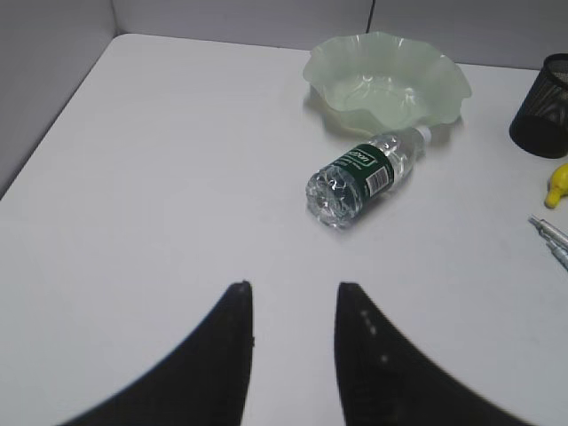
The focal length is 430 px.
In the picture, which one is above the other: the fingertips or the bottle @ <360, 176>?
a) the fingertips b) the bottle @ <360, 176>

b

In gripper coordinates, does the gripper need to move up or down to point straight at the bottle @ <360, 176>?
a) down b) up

a

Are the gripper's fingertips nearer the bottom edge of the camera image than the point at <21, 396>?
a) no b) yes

a

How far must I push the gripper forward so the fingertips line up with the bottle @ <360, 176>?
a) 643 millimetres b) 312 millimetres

b

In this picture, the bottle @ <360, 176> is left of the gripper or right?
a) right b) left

a

